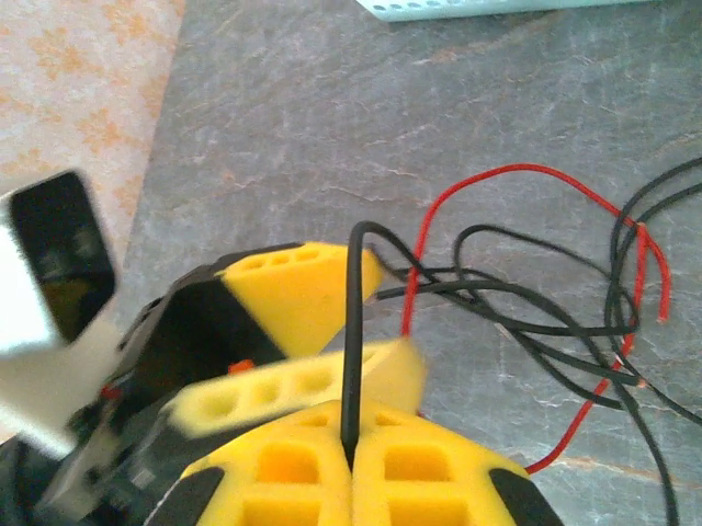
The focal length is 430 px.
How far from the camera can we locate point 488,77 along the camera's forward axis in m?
0.270

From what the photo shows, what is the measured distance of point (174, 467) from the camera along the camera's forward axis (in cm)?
9.2

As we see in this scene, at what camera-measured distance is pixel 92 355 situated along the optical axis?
5.71 inches

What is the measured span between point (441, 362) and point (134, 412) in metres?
0.187

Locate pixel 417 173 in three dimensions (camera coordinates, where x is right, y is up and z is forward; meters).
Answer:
(0.042, 0.059, 0.295)

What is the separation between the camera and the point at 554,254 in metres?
0.237

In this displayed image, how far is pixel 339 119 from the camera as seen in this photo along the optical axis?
0.342 meters

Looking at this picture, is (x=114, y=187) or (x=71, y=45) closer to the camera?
(x=71, y=45)

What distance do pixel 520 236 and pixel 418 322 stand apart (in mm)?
85

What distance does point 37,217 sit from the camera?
11.0cm

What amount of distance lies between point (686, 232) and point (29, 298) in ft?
0.849

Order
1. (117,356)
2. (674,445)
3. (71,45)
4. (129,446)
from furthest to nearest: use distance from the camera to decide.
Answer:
(71,45) → (674,445) → (117,356) → (129,446)

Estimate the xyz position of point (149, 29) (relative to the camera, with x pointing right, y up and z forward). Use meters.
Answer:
(-0.270, 0.303, 0.558)

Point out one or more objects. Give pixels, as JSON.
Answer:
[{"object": "black strand", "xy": [351, 318]}]

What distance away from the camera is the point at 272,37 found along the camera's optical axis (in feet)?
1.326

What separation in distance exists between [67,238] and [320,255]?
0.087 metres

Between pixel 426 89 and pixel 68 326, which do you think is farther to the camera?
pixel 426 89

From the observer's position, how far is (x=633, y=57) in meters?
0.223
